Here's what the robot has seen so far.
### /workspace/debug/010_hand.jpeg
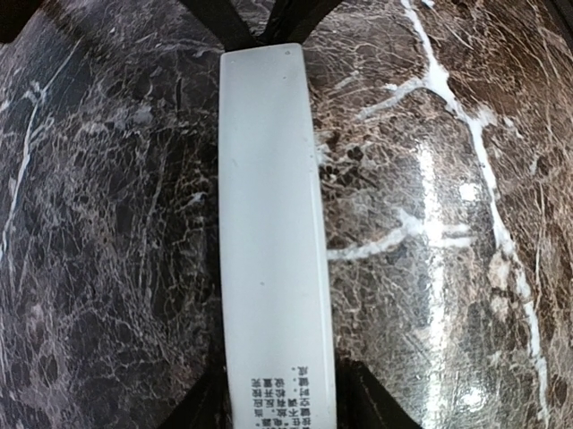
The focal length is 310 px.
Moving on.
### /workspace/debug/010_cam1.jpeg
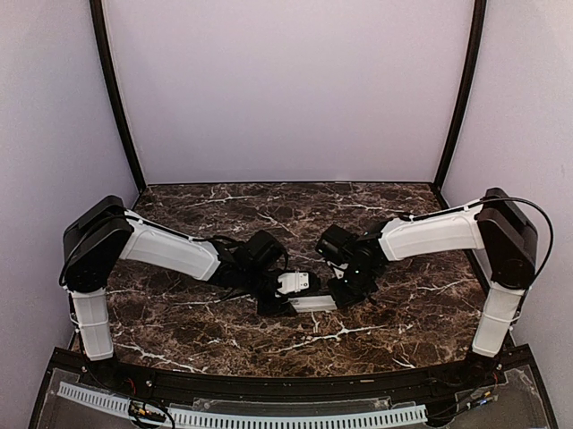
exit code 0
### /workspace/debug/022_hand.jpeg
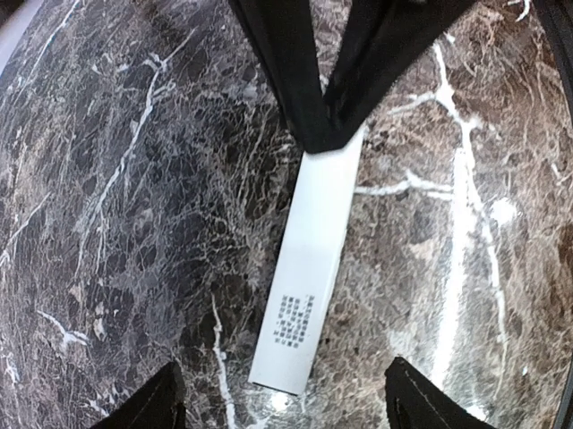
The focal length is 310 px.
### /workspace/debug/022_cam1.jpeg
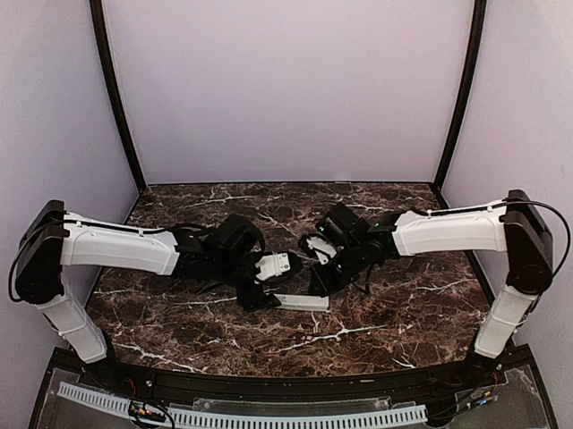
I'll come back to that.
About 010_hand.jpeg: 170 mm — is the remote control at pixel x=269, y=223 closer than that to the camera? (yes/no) yes
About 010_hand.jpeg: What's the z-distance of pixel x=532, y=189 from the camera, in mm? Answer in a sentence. Pixel x=532, y=189 appears at a camera distance of 99 mm.
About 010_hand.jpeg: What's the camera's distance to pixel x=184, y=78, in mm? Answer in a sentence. The estimated depth of pixel x=184, y=78 from the camera is 127 mm.
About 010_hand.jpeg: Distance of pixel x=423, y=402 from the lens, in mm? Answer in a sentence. The z-distance from the camera to pixel x=423, y=402 is 90 mm.
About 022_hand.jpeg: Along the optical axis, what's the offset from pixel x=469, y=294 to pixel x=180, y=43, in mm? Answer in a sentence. Pixel x=180, y=43 is more remote from the camera than pixel x=469, y=294 by 78 mm.
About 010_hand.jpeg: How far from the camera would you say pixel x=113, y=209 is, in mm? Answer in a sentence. From the lens, pixel x=113, y=209 is about 118 mm away.
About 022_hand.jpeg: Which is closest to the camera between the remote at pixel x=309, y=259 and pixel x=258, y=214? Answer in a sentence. Between pixel x=258, y=214 and the remote at pixel x=309, y=259, the nearer to the camera turns out to be the remote at pixel x=309, y=259.
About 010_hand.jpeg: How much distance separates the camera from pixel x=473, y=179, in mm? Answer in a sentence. The camera sees pixel x=473, y=179 at a depth of 104 mm.
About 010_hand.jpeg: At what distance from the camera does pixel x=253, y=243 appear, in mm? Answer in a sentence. The distance from the camera to pixel x=253, y=243 is 80 mm.
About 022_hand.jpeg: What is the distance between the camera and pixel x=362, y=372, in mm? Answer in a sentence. The depth of pixel x=362, y=372 is 152 mm.
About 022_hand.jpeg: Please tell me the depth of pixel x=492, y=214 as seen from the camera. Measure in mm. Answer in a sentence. The depth of pixel x=492, y=214 is 153 mm.
